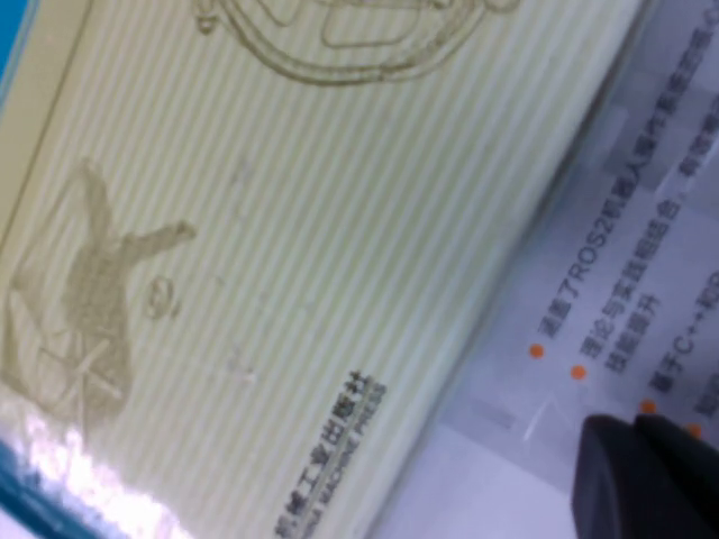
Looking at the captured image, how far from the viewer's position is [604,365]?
12.8cm

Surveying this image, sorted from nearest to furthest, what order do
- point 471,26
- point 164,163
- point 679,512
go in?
point 679,512
point 471,26
point 164,163

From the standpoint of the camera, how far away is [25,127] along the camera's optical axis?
0.145 metres

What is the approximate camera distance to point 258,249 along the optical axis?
5.04 inches

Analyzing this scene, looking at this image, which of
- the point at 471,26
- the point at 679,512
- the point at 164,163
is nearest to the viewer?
the point at 679,512

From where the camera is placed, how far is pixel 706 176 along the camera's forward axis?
12.1 cm

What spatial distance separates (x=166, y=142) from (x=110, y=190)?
16mm

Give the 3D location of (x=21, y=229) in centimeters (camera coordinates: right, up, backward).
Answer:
(-7.1, 1.2, -14.7)

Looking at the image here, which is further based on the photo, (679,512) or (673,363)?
(673,363)

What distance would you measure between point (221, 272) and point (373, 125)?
0.040 m

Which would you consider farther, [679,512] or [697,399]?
[697,399]

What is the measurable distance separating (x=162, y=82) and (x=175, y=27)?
0.42 inches

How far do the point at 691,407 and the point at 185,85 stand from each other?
11.1 cm

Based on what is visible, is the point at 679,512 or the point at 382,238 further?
the point at 382,238

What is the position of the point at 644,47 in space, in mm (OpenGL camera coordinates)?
(51, 42, -123)

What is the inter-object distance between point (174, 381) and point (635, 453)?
85 mm

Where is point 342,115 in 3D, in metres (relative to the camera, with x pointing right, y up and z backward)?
(-0.003, 0.030, -0.121)

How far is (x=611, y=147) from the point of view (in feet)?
0.413

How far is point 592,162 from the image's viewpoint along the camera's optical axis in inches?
5.00

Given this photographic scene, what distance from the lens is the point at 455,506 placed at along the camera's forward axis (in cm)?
13.8

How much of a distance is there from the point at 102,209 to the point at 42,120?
24 millimetres

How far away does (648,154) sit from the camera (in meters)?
0.124

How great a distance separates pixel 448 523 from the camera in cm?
13.9
